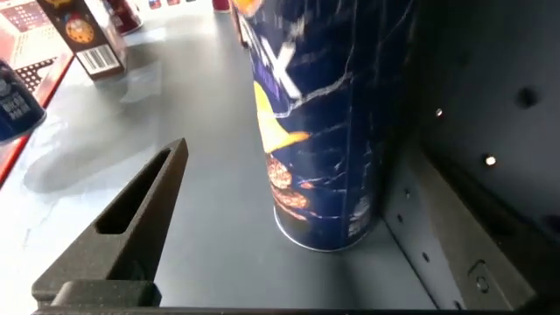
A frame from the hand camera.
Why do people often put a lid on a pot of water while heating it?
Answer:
So it boils faster
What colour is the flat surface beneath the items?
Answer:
The surface is grey.
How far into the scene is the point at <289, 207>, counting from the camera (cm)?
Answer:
15.3 cm from the camera.
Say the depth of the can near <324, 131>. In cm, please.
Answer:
It's about 10.4 cm away.
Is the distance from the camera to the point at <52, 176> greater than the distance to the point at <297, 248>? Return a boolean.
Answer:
True
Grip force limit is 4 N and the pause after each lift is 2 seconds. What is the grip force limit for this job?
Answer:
4 N
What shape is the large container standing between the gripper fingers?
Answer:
A tall cylinder
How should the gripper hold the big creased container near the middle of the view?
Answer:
Gently around its sides, keeping it upright
